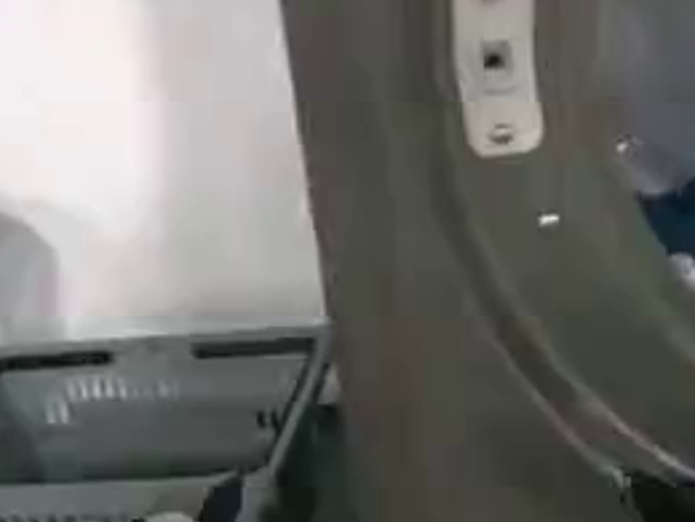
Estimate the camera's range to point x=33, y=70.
The camera is 12.5cm from point x=33, y=70.

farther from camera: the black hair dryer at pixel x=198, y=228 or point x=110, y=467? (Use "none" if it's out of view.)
none

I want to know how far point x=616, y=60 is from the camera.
Looks like 11.6cm.

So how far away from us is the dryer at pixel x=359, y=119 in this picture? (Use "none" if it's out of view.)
Looks like 4.4cm.

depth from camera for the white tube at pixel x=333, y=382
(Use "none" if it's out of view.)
none

